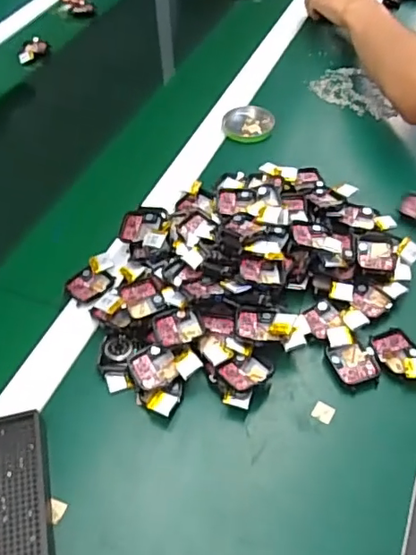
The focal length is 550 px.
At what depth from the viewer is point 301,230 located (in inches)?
20.94

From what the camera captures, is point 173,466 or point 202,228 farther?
point 202,228

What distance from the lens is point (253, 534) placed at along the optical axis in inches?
15.63

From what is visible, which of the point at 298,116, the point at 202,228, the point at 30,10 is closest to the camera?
the point at 202,228

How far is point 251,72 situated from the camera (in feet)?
2.68

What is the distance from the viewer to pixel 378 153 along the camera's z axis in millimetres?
680

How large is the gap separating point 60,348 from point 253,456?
7.79 inches

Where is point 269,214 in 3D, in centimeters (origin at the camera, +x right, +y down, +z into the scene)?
(5.9, -6.0, 52.0)

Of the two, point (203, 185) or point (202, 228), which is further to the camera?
point (203, 185)

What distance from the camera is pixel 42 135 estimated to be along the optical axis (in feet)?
4.37

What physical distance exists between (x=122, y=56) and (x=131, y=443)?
1268 mm

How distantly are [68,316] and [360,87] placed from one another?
536mm

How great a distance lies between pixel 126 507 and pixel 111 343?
0.14 m

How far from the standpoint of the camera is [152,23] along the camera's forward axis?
4.775ft

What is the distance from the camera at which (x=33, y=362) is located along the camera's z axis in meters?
0.49

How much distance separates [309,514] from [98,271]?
0.961 feet

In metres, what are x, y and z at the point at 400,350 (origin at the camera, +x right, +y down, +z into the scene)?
(0.170, 0.065, 0.485)

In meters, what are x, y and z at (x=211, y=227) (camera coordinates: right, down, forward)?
(0.003, -0.050, 0.545)

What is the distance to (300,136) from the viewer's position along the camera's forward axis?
70.3 centimetres

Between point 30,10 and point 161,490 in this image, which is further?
point 30,10

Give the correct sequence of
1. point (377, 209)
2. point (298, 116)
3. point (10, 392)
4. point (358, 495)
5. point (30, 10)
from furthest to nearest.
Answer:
point (30, 10)
point (298, 116)
point (377, 209)
point (10, 392)
point (358, 495)

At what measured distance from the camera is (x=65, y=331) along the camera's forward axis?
0.51 m

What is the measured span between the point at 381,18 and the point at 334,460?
1.879 feet
